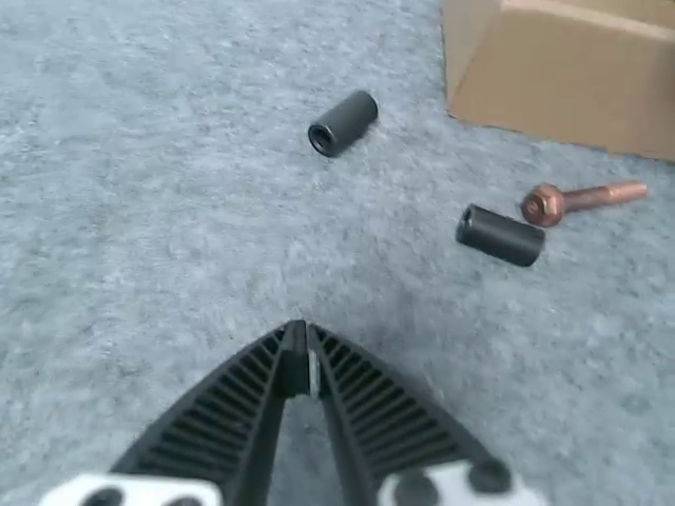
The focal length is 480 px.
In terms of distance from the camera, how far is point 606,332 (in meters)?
0.187

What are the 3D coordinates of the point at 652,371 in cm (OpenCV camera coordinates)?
(12.5, 4.7, 18.6)

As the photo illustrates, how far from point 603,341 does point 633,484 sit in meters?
0.050

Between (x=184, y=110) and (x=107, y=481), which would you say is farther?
(x=184, y=110)

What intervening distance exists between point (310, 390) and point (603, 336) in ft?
0.420

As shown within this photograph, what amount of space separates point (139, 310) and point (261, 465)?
0.085 metres

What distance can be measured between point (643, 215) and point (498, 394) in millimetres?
112

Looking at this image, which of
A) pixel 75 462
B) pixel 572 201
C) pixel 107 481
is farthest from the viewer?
pixel 572 201

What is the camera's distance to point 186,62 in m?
0.204

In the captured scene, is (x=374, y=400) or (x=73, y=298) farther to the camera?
(x=73, y=298)

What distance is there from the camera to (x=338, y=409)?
0.317 ft

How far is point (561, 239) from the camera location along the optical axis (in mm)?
196

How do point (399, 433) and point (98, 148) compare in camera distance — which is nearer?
point (399, 433)

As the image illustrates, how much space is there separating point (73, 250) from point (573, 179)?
0.203m

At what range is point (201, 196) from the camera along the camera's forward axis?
0.180 meters

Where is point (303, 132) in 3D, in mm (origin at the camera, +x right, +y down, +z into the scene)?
(-11, -50, 202)

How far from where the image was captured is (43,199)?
0.168m

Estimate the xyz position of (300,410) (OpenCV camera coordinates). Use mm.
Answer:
(-9, 51, 153)

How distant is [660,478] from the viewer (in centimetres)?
16.9

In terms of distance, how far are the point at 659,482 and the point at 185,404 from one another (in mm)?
170

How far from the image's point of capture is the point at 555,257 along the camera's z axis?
193mm

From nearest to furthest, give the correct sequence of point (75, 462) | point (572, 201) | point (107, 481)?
point (107, 481), point (75, 462), point (572, 201)

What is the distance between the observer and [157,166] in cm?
18.1
